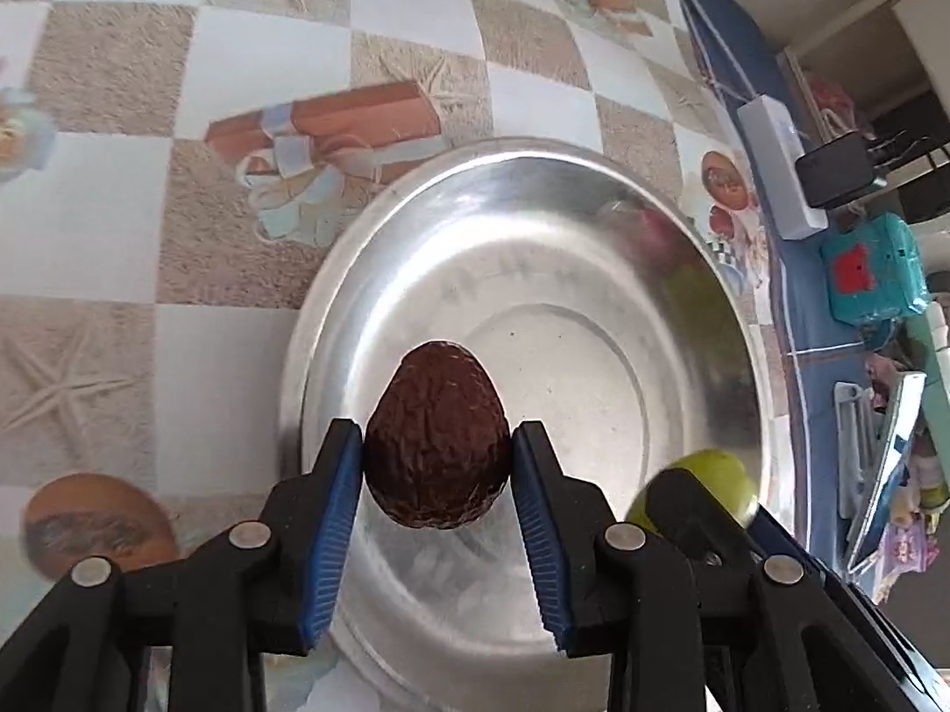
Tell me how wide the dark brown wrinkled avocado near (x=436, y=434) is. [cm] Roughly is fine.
3 cm wide.

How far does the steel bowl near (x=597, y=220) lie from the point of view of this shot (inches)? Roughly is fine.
Roughly 9 in.

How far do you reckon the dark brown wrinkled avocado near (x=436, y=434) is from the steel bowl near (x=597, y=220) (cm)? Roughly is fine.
approx 15 cm

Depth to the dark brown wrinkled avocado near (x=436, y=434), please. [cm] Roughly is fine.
Maybe 11 cm.

